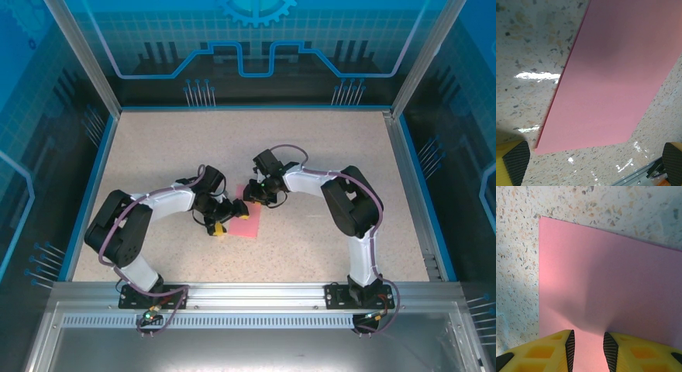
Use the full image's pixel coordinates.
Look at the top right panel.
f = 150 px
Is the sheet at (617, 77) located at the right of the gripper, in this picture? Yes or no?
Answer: yes
